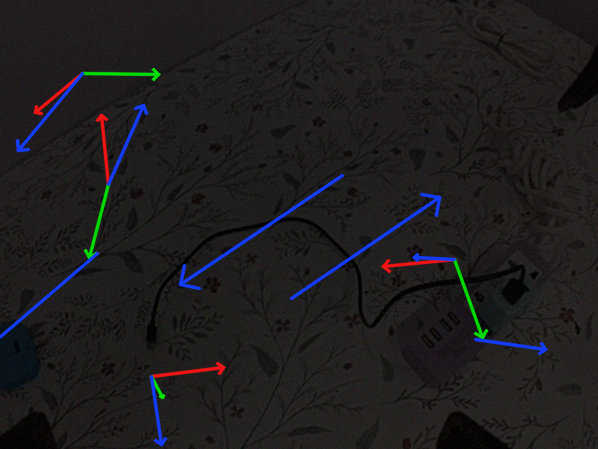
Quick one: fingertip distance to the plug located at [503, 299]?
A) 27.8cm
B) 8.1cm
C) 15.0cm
A
